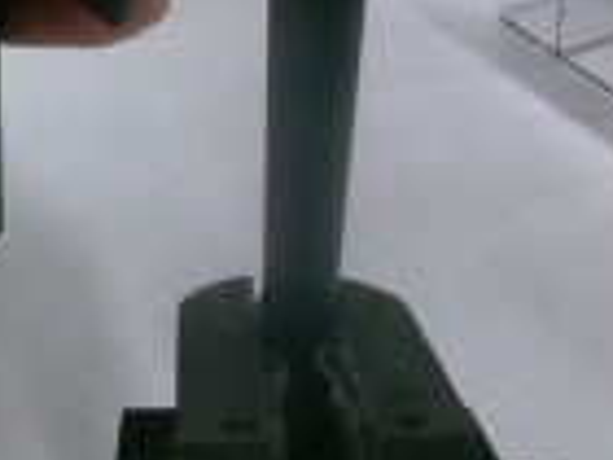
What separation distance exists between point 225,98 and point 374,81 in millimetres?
55

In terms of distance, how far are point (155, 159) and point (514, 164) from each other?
0.119 metres

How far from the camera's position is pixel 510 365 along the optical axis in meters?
0.236

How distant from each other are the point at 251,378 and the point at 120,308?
7.53 inches

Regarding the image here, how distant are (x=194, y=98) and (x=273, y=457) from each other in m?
0.299

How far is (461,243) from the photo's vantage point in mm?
276

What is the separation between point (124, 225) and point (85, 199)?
24 mm

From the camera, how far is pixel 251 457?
0.074m

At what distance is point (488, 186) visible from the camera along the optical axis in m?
0.297

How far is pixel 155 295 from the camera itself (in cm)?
27.1

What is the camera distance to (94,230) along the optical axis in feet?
0.984

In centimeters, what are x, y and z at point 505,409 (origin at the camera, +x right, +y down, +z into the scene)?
(4.6, 4.2, 22.5)

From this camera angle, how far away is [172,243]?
0.955 feet

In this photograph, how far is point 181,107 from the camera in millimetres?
358

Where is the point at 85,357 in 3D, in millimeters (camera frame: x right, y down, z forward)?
(-61, 35, 253)

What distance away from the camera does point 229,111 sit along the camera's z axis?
1.151 feet

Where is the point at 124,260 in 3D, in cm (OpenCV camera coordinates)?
(-5.6, 0.9, 28.6)
